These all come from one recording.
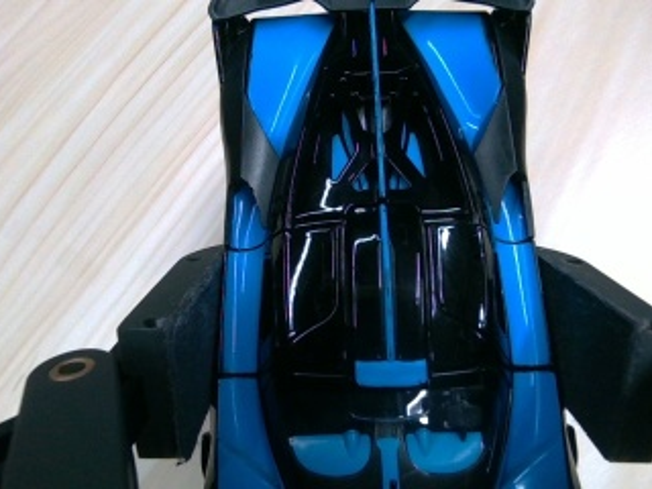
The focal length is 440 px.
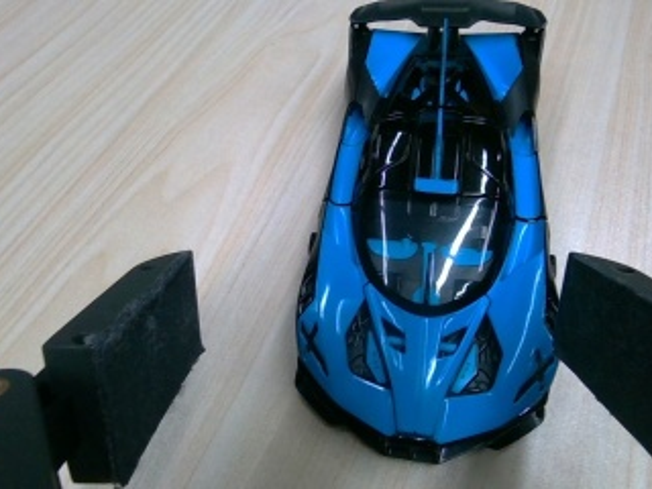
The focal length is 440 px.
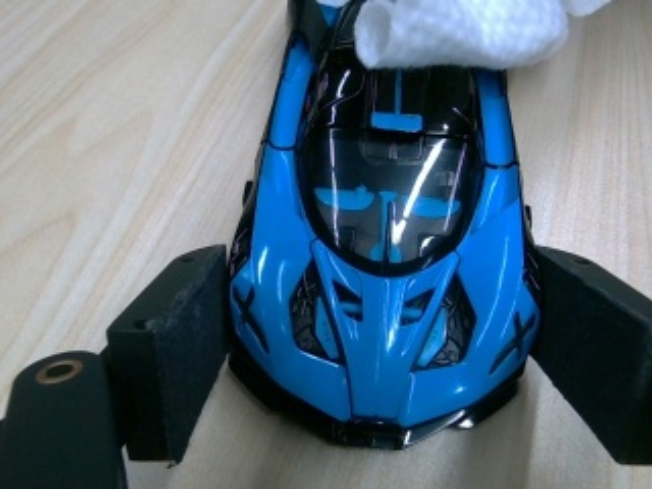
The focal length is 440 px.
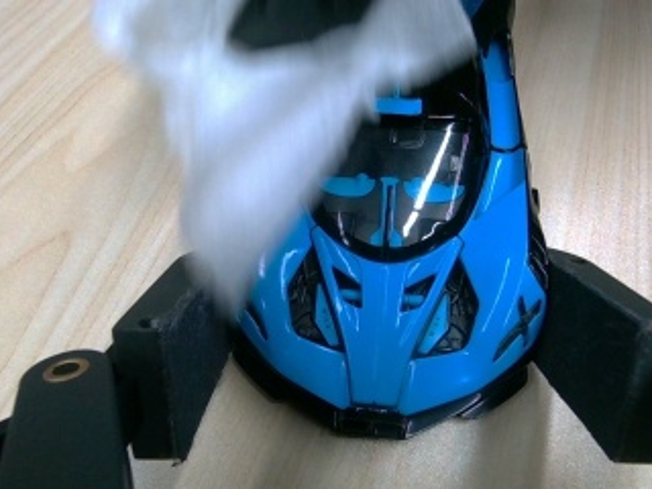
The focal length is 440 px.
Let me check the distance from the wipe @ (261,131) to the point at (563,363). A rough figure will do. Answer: It's about 68 mm.
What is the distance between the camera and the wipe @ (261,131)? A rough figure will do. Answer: 79 mm, roughly.
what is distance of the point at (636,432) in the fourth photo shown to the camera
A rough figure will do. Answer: The depth is 63 mm.
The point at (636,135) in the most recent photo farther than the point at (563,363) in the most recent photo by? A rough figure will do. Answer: Estimated 55 mm.
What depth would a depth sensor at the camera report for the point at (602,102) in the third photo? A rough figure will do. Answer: 145 mm from the camera.
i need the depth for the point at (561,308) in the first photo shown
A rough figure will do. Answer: Roughly 76 mm from the viewpoint.
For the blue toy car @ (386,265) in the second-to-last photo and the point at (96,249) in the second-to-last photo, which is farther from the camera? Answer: I'd go with the point at (96,249) in the second-to-last photo.
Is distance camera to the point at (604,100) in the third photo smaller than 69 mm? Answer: no
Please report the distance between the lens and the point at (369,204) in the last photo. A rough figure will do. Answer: About 86 mm from the camera.
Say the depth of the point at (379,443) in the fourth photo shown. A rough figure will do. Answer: About 97 mm.
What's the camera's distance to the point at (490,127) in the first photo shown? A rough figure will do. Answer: Looks like 82 mm.
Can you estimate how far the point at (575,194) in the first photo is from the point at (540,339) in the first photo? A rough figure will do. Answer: ~102 mm
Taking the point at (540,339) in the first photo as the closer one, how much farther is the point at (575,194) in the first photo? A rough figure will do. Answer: 80 mm.
